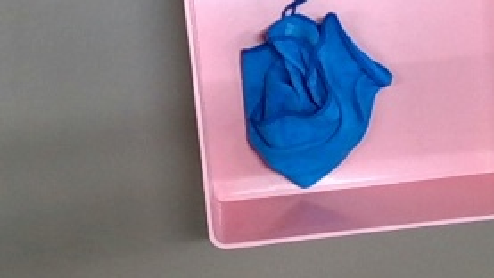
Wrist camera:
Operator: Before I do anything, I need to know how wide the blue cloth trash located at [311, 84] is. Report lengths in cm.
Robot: Looks like 12.8 centimeters.
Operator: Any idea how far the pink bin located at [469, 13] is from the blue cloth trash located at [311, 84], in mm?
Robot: 171 millimeters
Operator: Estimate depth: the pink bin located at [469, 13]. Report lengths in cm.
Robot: The camera is 65.0 centimeters from the pink bin located at [469, 13].
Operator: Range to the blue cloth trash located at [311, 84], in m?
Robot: That's 0.625 meters.
